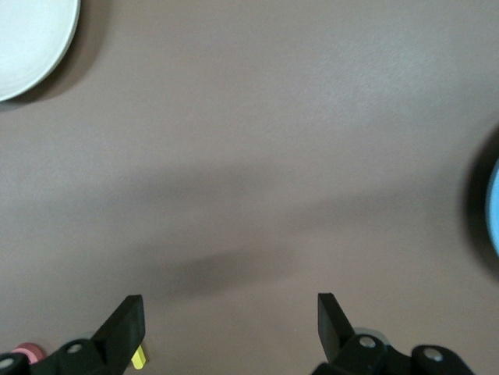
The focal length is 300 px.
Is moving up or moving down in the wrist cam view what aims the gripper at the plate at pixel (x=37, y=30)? up
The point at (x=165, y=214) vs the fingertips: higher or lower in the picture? higher
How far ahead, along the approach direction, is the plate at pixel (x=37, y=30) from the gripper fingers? around 12.3 cm
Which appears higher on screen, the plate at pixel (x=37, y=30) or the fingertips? the plate at pixel (x=37, y=30)
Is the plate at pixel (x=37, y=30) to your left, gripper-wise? yes
